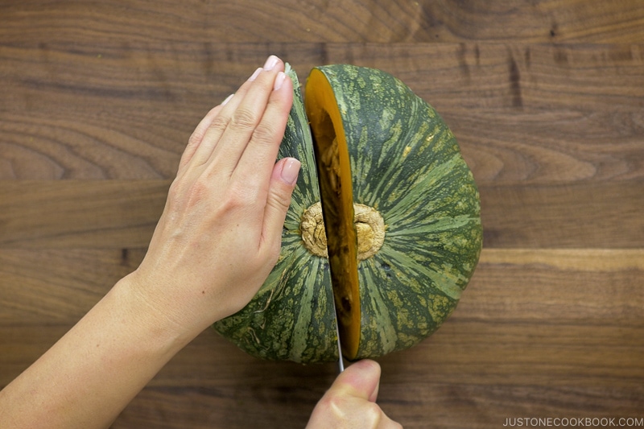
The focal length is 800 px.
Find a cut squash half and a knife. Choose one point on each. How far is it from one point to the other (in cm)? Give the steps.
Cut squash half: pixel (336, 206), depth ≈ 51.9 cm
Knife: pixel (339, 344), depth ≈ 51.2 cm
Gap in the image plane ≈ 8.9 cm
Depth gap = 51.9 - 51.2 = 0.7 cm
Distance = sqrt(gap in the image plane^2 + depth gap^2) = sqrt(8.9^2 + 0.7^2) = 8.9 cm
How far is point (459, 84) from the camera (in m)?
0.607
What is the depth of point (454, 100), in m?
0.605
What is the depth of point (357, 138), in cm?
48.0
